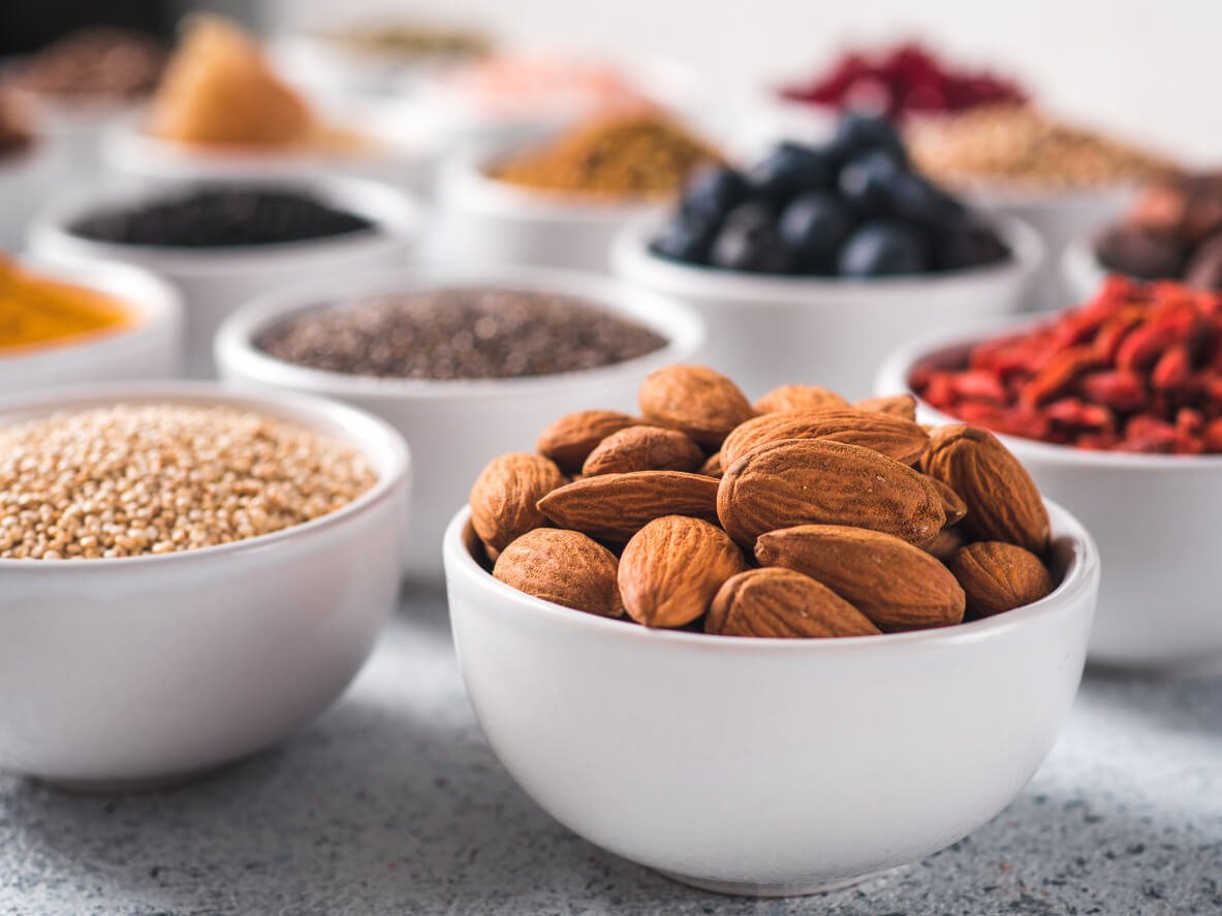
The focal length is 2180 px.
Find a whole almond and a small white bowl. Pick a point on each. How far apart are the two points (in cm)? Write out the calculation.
Whole almond: at (825, 493), depth ≈ 24.2 cm
Small white bowl: at (768, 729), depth ≈ 22.6 cm
Gap across the image ≈ 2.6 cm
Depth gap = 24.2 − 22.6 = 1.6 cm
Distance = √(gap across the image² + depth gap²) = √(2.6² + 1.6²) = 3.1 cm
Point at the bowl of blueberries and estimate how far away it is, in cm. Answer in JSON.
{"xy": [828, 260], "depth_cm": 37.7}
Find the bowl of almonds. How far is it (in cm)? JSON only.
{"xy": [768, 629], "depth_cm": 22.8}
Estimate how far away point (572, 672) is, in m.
0.23
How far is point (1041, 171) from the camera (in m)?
0.46
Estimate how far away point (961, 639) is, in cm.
22.7
